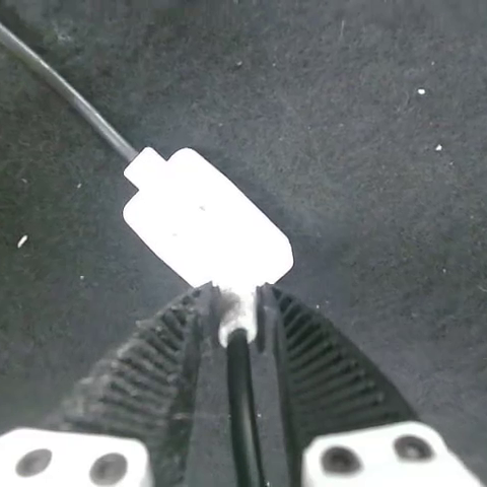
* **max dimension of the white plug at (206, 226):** 5.4 centimeters
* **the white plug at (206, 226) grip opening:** 3.2 centimeters
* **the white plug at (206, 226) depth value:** 13.8 centimeters
